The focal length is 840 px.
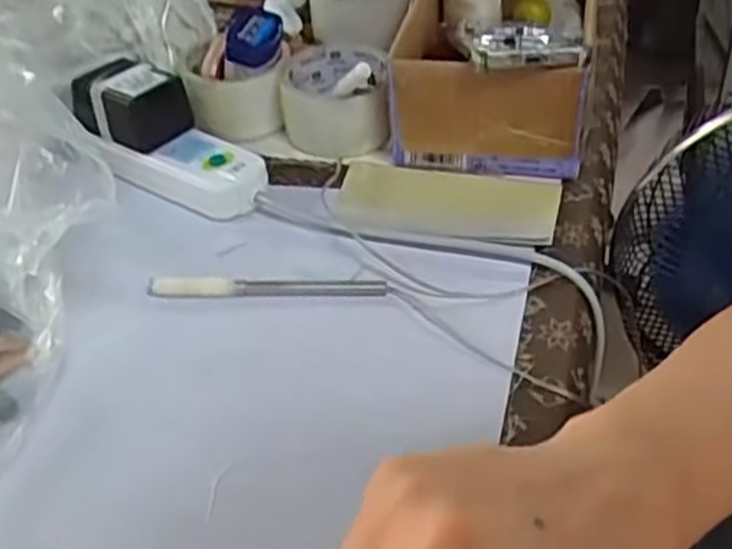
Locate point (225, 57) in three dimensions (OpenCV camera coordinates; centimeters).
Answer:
(-10.5, -16.4, 63.8)

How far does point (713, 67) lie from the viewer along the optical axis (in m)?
1.546

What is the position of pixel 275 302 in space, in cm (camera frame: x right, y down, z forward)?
(-5.6, 1.7, 51.6)

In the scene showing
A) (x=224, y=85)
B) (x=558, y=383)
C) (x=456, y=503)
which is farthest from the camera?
(x=224, y=85)

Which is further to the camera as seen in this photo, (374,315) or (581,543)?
(374,315)

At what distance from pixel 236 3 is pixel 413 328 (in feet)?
1.710

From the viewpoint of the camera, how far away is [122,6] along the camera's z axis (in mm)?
686

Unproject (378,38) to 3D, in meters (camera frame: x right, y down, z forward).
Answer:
(0.012, -0.213, 0.755)

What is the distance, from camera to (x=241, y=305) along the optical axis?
519 millimetres

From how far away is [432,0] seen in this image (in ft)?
2.160

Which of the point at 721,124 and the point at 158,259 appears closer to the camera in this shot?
the point at 721,124

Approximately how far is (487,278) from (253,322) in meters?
0.147

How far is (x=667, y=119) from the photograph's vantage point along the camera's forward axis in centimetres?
145.3

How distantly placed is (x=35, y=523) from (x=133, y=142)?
28.9 centimetres

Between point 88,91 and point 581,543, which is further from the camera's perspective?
point 88,91

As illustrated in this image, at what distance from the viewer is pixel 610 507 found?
22.9cm

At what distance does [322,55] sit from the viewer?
66.7 cm

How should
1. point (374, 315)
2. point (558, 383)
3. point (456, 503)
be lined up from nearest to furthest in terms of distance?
point (456, 503)
point (558, 383)
point (374, 315)

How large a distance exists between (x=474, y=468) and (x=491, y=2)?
54.8 centimetres

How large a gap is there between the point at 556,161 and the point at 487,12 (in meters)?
0.198

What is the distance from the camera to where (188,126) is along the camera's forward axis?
0.623 metres

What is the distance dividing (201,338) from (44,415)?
0.096 meters

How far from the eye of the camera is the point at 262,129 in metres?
0.656
